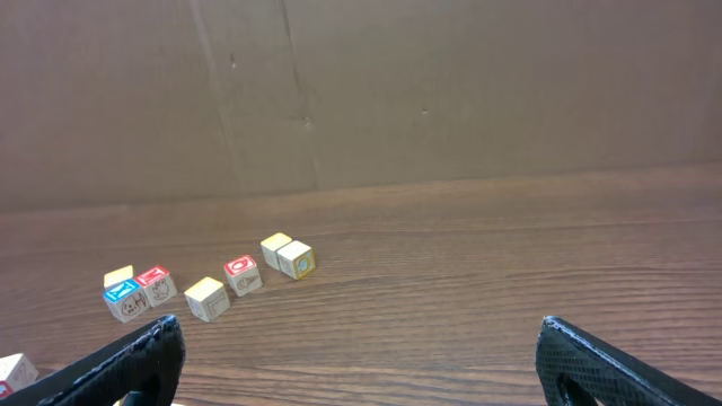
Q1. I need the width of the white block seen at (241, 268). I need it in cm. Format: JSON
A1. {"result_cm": 3.3}

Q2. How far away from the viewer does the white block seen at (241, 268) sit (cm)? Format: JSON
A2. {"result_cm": 40.7}

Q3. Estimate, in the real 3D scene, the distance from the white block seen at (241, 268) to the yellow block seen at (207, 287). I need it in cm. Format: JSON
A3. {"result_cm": 4.1}

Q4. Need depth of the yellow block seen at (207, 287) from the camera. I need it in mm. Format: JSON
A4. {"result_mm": 384}

